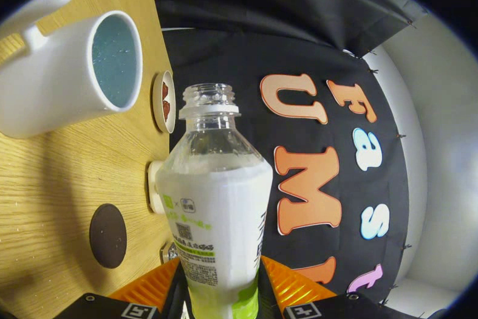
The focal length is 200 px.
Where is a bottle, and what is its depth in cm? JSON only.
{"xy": [214, 175], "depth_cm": 7.9}
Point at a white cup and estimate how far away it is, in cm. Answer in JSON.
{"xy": [68, 81], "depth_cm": 4.6}
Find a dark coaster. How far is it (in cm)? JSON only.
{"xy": [109, 227], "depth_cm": 20.1}
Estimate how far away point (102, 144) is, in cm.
20.4
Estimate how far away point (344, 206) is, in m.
0.691
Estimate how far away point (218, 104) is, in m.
0.089
